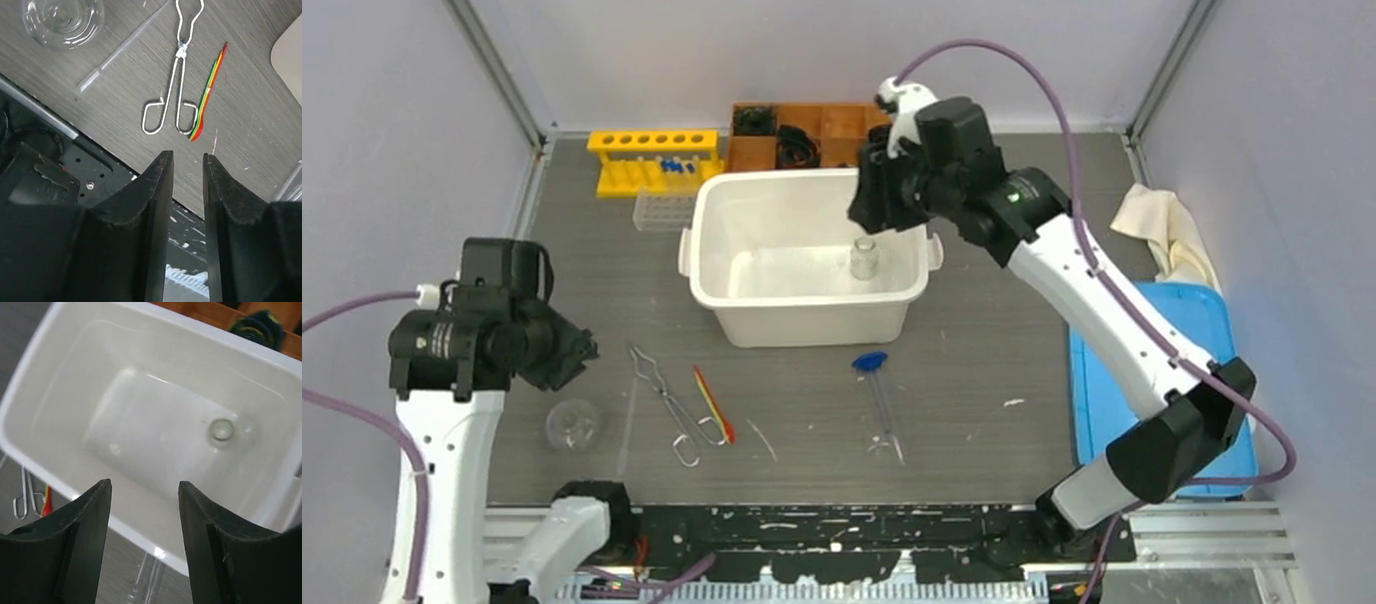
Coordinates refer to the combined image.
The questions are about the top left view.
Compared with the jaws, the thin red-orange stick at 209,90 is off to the right.
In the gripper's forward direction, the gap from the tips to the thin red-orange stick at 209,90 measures 205mm.
